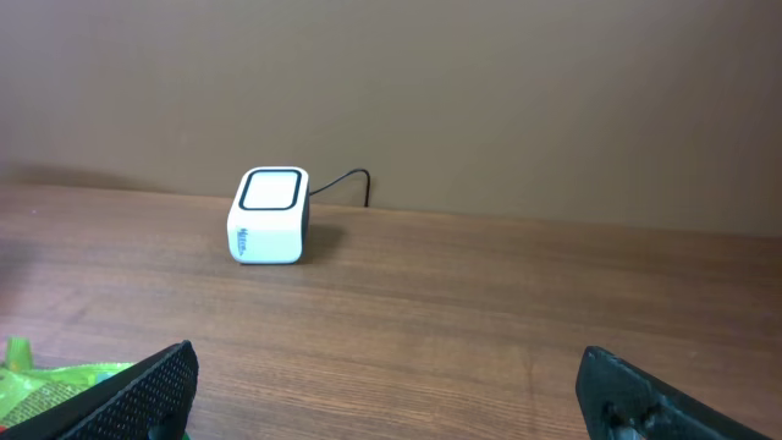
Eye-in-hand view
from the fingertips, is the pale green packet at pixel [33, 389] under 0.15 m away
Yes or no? No.
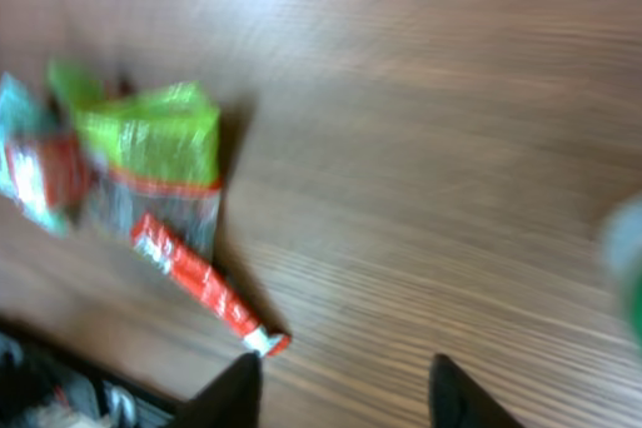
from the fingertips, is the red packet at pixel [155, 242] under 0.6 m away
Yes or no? Yes.
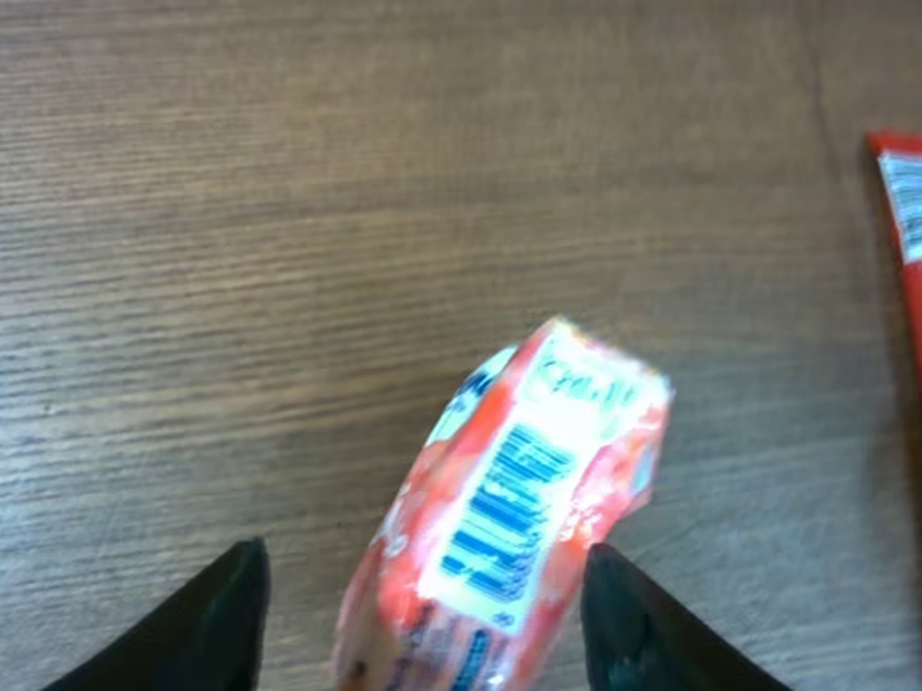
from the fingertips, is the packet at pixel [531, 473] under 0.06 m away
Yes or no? Yes.
